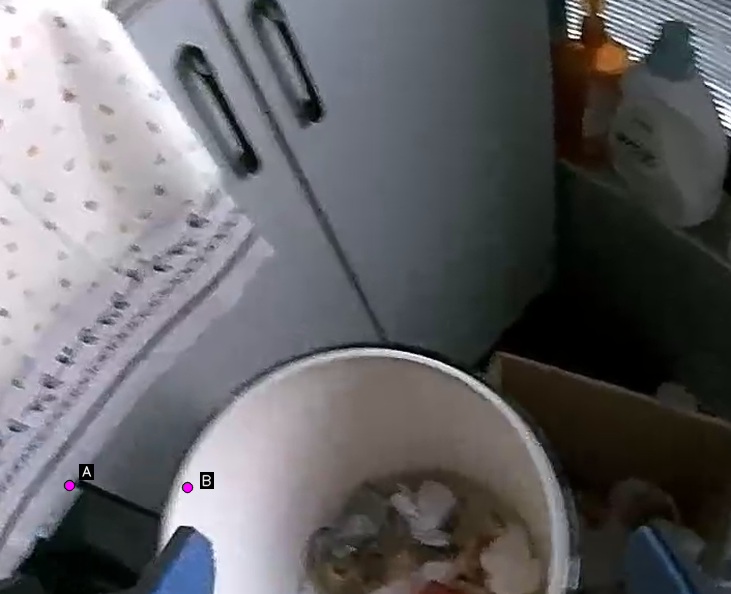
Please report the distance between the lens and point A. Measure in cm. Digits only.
48.7
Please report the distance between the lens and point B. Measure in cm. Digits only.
37.5
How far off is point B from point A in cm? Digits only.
18.5
